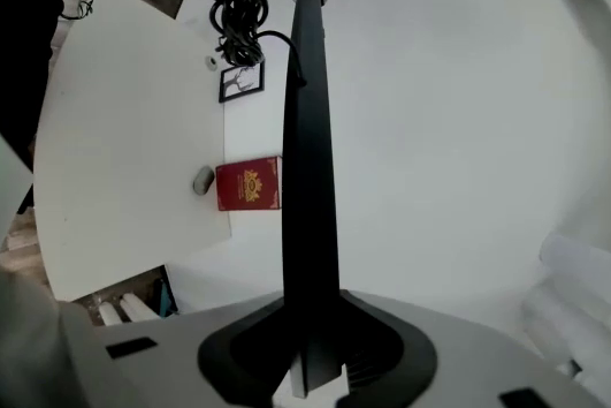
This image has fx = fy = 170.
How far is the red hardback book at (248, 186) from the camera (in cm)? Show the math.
Real size ≈ 16.7 cm
Endpoints: (248, 160), (249, 208)
Apparent size = √((249 - 248)² + (208 - 160)²) = 48 px
Depth = focal length · real size / apparent size = 170 · 16.7 / 48 = 59.1 cm
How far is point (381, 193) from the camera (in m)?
0.513
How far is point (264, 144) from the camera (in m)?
0.592
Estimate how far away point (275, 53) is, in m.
0.535
